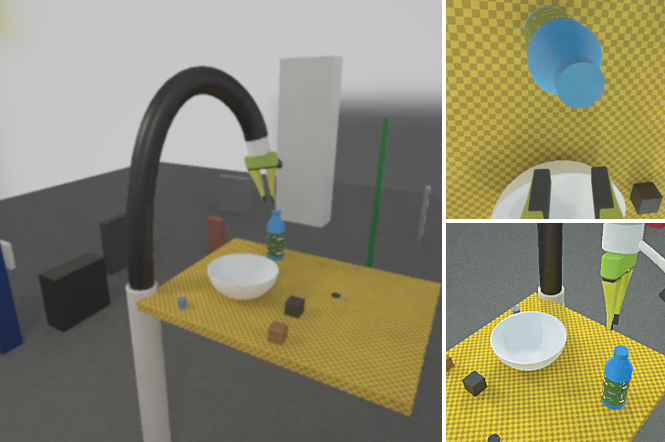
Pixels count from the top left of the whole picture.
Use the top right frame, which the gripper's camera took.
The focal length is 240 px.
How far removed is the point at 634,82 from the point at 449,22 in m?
0.25

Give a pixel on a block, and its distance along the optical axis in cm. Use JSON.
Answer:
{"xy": [646, 198], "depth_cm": 40.6}

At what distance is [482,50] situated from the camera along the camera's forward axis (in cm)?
28.8

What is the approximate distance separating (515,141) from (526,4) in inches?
7.37

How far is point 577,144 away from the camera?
375 millimetres

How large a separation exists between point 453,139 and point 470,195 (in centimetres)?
11.2

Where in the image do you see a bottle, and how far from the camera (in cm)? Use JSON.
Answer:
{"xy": [559, 47], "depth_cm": 16.0}

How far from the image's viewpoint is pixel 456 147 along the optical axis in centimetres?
34.6

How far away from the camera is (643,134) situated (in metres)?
0.39

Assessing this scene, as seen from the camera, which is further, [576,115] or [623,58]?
[576,115]

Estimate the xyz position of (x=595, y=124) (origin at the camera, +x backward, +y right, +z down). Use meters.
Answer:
(-0.362, 0.060, 0.023)

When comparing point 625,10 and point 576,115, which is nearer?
point 625,10

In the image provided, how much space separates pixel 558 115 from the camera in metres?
0.34

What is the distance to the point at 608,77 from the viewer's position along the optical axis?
0.33m

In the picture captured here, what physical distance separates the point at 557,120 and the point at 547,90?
0.16 meters

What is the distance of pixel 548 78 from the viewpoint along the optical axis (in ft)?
0.54

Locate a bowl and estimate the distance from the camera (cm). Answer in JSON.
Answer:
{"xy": [563, 195], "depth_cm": 41.8}

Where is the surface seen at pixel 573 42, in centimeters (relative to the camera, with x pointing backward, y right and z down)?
(-16.1, 1.2, -4.5)

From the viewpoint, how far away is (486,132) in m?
0.34
